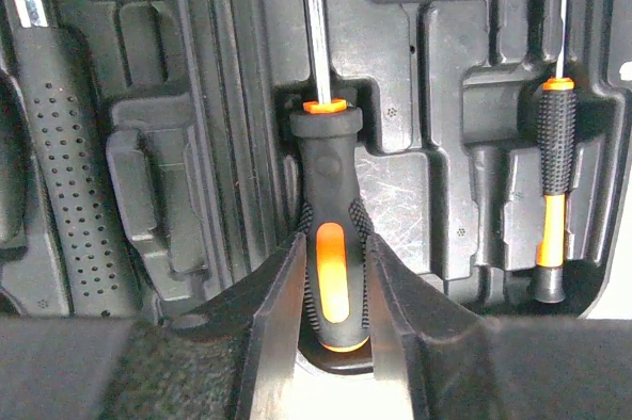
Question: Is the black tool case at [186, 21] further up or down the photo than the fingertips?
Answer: up

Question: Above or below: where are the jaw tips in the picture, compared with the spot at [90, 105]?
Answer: below

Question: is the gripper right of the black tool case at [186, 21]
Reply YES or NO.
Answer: YES

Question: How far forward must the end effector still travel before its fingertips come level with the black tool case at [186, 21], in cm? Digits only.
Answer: 3.3

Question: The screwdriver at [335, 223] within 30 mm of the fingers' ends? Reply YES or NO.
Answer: YES

